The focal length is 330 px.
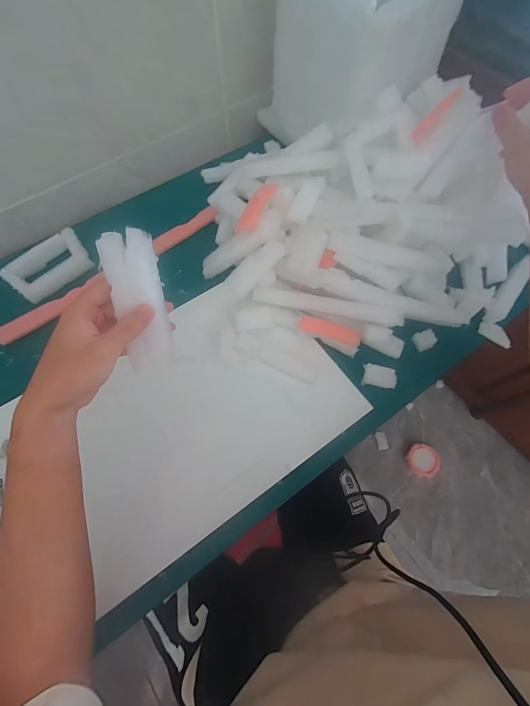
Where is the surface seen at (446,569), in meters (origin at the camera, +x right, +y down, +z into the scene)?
(0.563, 0.670, 1.007)

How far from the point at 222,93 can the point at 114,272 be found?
0.561 m

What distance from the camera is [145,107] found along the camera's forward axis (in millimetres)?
578

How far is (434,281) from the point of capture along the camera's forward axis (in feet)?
1.626

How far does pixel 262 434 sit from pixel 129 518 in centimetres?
23.4

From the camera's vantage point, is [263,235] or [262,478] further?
[262,478]

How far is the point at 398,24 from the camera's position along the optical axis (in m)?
0.414

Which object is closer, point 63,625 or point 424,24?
point 63,625

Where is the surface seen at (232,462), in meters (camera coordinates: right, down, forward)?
(-0.053, 0.177, 0.528)

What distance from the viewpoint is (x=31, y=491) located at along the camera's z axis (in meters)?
0.264

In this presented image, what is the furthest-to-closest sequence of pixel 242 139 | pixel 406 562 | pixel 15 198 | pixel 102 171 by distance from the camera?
pixel 406 562, pixel 242 139, pixel 102 171, pixel 15 198

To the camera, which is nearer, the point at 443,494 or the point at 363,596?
the point at 363,596

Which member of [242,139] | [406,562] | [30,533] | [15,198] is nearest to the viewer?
[30,533]

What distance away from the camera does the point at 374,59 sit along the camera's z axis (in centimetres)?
43.5

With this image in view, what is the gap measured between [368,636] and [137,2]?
0.883 m

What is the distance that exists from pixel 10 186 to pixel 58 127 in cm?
12.4

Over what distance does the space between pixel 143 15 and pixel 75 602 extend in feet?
2.471

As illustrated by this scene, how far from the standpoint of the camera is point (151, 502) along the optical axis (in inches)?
19.75

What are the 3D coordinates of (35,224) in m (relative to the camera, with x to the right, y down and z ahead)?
(-0.422, -0.236, 0.598)

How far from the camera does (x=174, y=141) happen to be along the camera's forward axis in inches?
25.25

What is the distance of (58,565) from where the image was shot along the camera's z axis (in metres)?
0.270

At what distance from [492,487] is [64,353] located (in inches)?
52.31

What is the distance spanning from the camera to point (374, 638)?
1.138 feet
